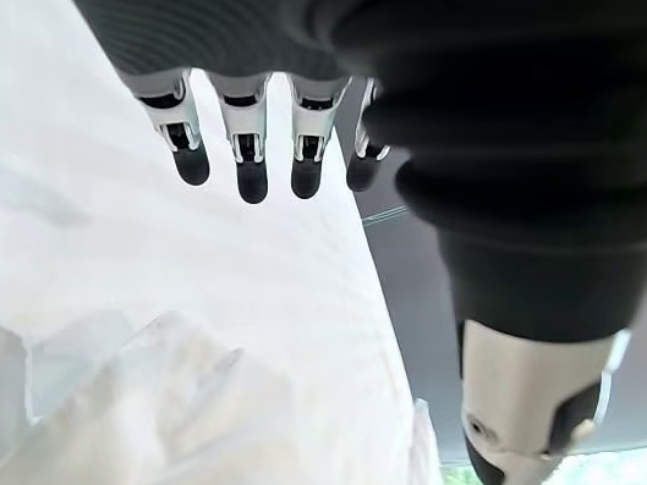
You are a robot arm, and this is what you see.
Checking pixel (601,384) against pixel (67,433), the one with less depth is pixel (601,384).
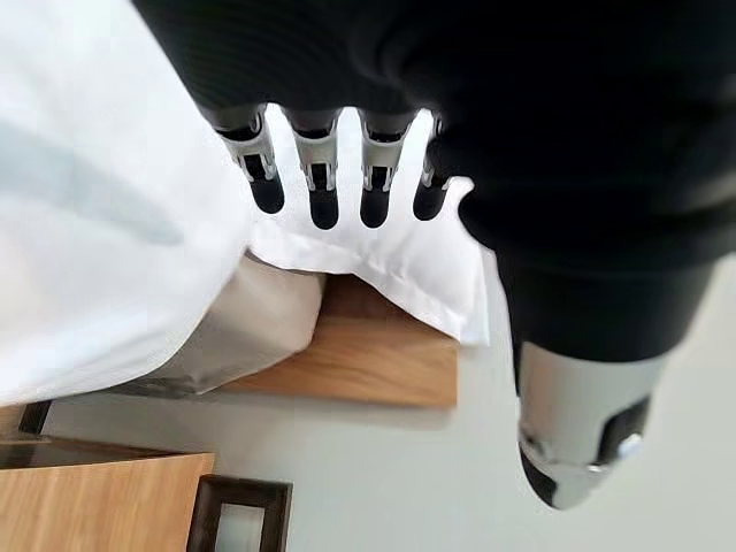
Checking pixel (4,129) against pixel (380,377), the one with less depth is pixel (4,129).
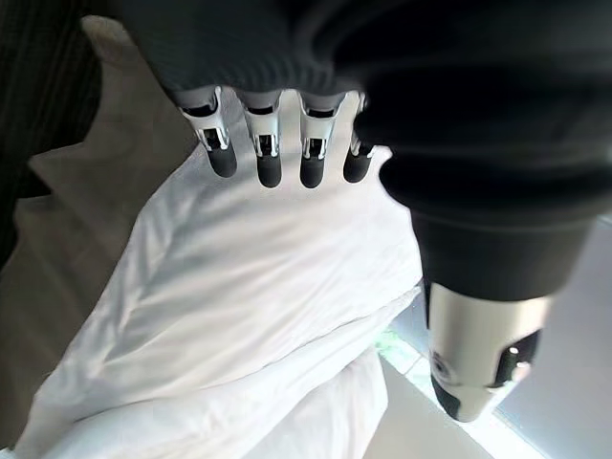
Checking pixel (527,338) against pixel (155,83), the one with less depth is pixel (527,338).
